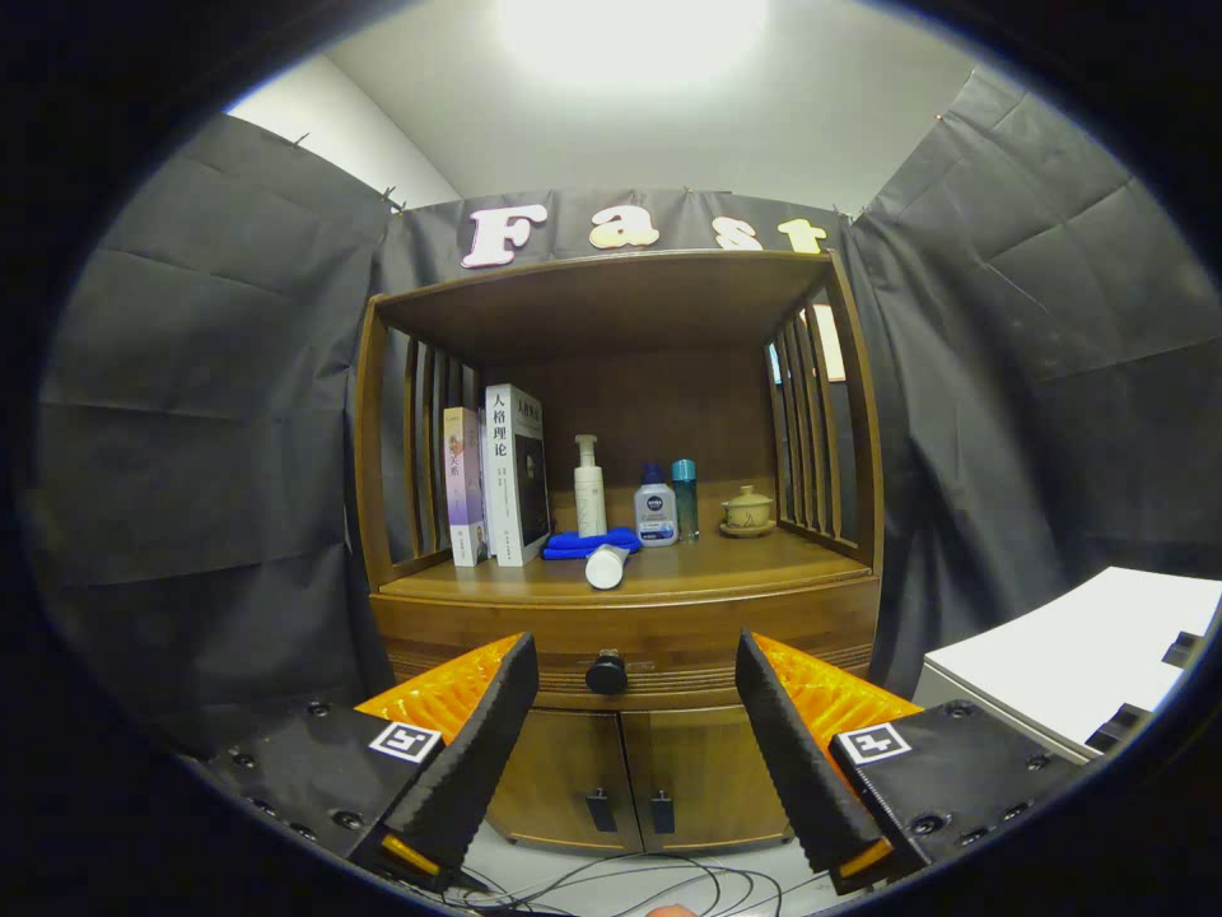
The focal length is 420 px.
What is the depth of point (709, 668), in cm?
36.1
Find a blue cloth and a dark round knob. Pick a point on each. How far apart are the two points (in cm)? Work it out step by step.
Blue cloth: pixel (567, 545), depth ≈ 56.5 cm
Dark round knob: pixel (606, 673), depth ≈ 33.4 cm
Offset across the image ≈ 11.8 cm
Depth offset = 56.5 - 33.4 = 23.1 cm
Straight-line distance = sqrt(offset across the image^2 + depth offset^2) = sqrt(11.8^2 + 23.1^2) = 25.9 cm
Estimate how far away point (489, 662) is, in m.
0.115
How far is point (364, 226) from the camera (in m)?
0.943
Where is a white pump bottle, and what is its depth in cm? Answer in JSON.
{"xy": [589, 475], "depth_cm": 63.5}
